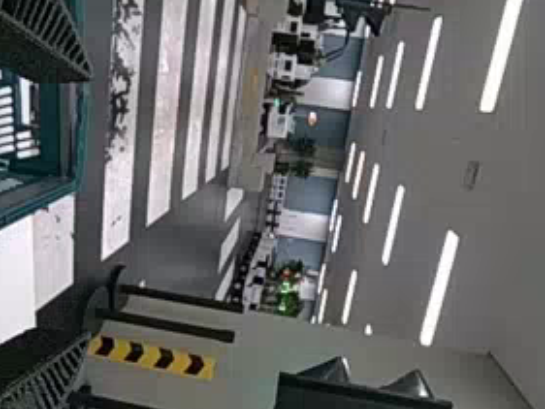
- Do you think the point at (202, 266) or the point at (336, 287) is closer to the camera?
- The point at (202, 266).
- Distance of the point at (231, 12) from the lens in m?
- Approx. 5.00 m.
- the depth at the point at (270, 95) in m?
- Approx. 9.32 m.
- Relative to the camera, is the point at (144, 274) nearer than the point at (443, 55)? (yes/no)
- Yes.
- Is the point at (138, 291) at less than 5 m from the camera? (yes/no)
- Yes.
